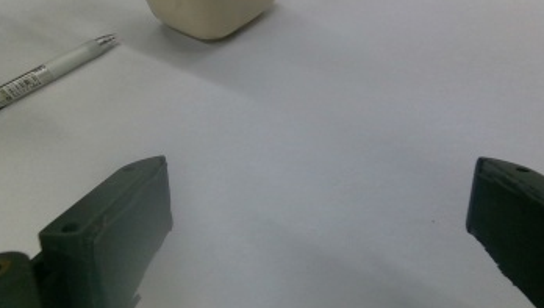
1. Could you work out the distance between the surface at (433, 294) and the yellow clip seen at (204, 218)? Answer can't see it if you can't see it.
can't see it
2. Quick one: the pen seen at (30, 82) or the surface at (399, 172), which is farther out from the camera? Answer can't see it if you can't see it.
That's the pen seen at (30, 82).
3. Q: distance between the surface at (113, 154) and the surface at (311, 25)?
Approximately 15.9 centimeters.
